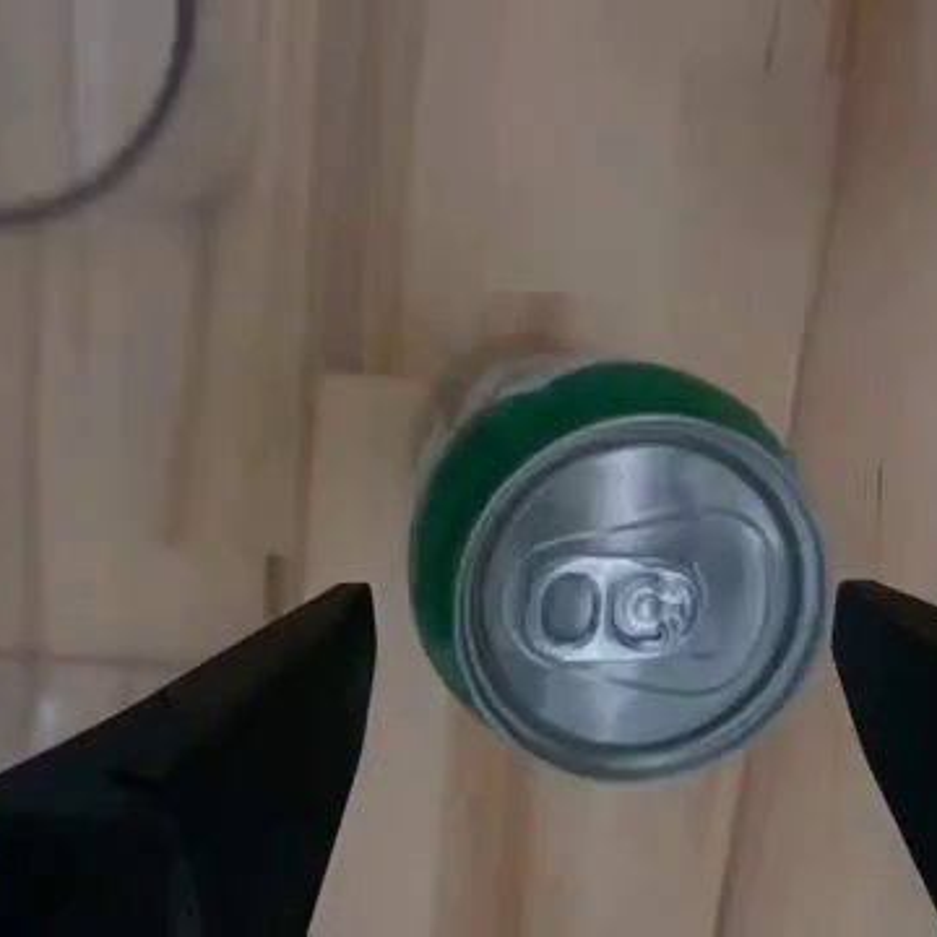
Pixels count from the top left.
Q: What's the depth of the green soda can in this frame? Report lengths in centimeters. Tell me briefly.
A: That's 11.6 cm.
Q: Work out how much the end effector should move sideways and vertically to point at the green soda can. Report lengths in centimeters. Tell me briefly.
A: Shift it 0.4 cm to the right and 0.5 cm up.
